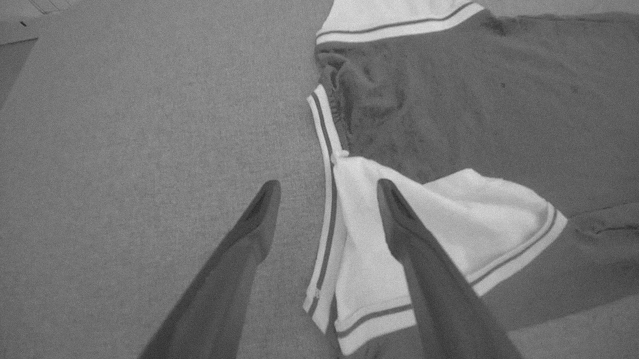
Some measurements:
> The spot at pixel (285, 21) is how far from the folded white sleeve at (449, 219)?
~22.5 centimeters
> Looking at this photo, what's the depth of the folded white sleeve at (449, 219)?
~14.2 centimeters
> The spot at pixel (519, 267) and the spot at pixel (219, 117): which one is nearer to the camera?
the spot at pixel (519, 267)
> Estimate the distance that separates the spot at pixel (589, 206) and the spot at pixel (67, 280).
~37.6 centimeters
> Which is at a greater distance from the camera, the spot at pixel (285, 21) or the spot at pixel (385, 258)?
the spot at pixel (285, 21)
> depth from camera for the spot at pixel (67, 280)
~16.1 centimeters
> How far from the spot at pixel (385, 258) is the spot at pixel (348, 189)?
~4.8 centimeters
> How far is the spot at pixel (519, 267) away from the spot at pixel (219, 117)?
~23.5 centimeters
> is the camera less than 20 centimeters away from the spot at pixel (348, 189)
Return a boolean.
true
